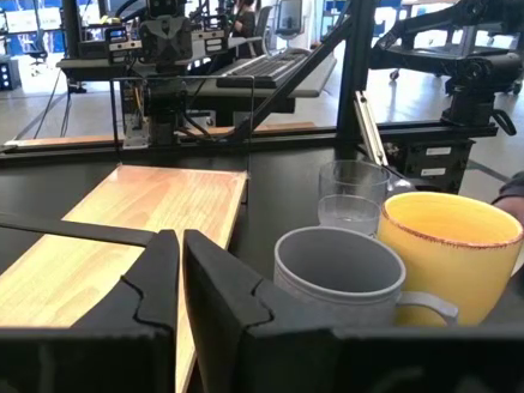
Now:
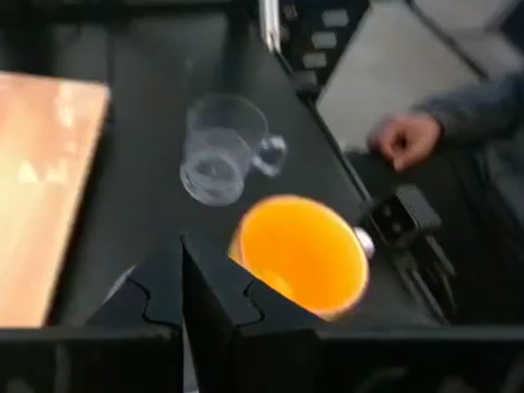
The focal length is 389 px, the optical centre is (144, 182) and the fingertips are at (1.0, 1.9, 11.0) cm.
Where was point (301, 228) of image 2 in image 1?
[438, 216]
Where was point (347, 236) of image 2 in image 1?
[501, 217]
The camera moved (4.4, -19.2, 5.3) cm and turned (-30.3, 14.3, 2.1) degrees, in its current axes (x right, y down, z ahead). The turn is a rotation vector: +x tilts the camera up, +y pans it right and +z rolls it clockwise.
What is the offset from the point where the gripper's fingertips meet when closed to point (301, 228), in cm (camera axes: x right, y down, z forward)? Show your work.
In image 1: (438, 216)
Lens distortion: small
Corrected for the turn = (438, 216) rotated by (30.3, -14.3, -2.1) degrees = (324, -1)
Disparity in y = -1 − 228 = -229 px
Pixels from centre = -1 − 182 = -183 px
Depth = (focal length × move down − pixels from centre × move ahead) / disparity = (389 × (-19.2) − (-183) × 5.3) / (-229) = (-7468.8 − (-969.9)) / (-229) = -6498.9 / (-229) = 28.4 cm
Right of the camera = (x − centre x) × depth / focal length = (301 − 144) × 28.4 / 389 = 11.5 cm
Down from the camera = (y − centre y) × depth / focal length = (228 − 182) × 28.4 / 389 = 3.4 cm
Offset = (right, down, depth) − fingertips = (11.5, 3.4, 28.4) − (1.0, 1.9, 11.0) = (10.5, 1.5, 17.4) cm
Between the fingers? no
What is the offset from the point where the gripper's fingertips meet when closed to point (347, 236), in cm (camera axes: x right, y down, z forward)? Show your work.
In image 1: (501, 217)
Lens distortion: small
Corrected for the turn = (501, 217) rotated by (30.3, -14.3, -2.1) degrees = (374, 0)
Disparity in y = 0 − 236 = -236 px
Pixels from centre = 0 − 182 = -182 px
Depth = (focal length × move down − pixels from centre × move ahead) / disparity = (389 × (-19.2) − (-182) × 5.3) / (-236) = (-7468.8 − (-964.6)) / (-236) = -6504.2 / (-236) = 27.6 cm
Right of the camera = (x − centre x) × depth / focal length = (347 − 144) × 27.6 / 389 = 14.4 cm
Down from the camera = (y − centre y) × depth / focal length = (236 − 182) × 27.6 / 389 = 3.8 cm
Offset = (right, down, depth) − fingertips = (14.4, 3.8, 27.6) − (1.0, 1.9, 11.0) = (13.4, 1.9, 16.6) cm
Between the fingers? no
